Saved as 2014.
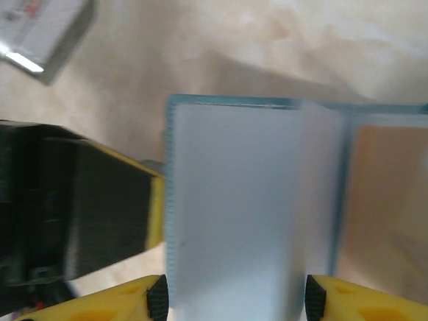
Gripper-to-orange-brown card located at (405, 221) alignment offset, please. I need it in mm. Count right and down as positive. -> [64, -11]
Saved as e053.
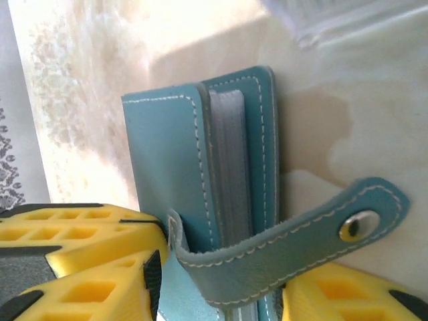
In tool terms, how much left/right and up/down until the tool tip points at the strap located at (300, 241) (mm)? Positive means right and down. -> [19, -31]
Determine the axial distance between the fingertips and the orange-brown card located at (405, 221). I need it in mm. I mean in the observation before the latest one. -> 22
